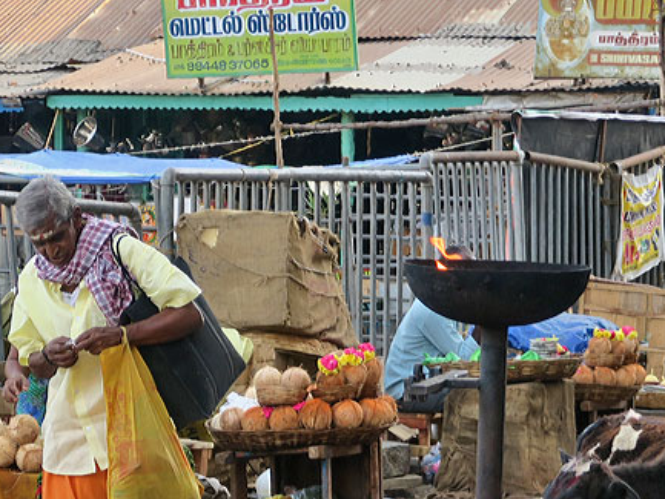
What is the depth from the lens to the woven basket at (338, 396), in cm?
876.6
